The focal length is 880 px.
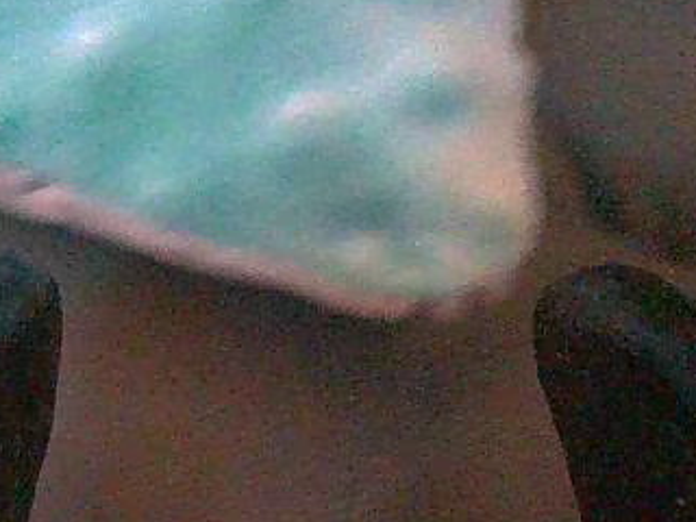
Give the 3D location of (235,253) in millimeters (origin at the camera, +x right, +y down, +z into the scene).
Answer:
(-14, -1, 104)

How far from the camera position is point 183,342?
0.129 metres

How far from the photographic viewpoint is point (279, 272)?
4.13 inches

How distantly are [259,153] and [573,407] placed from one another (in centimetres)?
4.4

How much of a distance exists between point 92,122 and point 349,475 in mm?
59

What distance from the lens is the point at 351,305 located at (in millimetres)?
107

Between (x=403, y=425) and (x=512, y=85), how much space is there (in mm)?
49

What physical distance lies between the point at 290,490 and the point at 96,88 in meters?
0.060

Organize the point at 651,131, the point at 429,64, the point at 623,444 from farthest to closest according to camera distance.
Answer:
the point at 651,131 > the point at 429,64 > the point at 623,444

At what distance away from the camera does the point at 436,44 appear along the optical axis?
10.7 cm

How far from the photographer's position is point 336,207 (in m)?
0.102

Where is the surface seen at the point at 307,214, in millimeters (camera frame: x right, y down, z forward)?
(-5, -5, 102)

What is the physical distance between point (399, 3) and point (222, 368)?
0.057 meters

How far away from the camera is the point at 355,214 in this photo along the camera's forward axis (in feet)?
0.336

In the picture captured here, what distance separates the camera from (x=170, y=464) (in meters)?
0.120

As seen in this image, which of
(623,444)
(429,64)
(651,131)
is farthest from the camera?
(651,131)

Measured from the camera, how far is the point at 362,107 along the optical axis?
10.2cm

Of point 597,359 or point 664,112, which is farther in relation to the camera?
point 664,112

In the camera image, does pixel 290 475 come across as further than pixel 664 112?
No

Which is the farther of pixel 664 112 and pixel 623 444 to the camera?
pixel 664 112

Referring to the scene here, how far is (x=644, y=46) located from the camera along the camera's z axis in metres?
0.198

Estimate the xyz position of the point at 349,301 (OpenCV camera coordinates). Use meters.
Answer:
(0.000, 0.005, 0.106)
